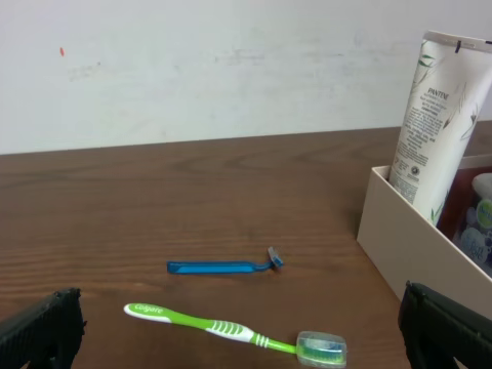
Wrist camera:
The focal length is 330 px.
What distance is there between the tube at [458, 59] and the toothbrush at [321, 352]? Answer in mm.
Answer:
234 millimeters.
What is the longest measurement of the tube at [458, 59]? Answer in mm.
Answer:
128 millimeters.
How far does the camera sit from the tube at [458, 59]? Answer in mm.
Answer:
235 millimeters.
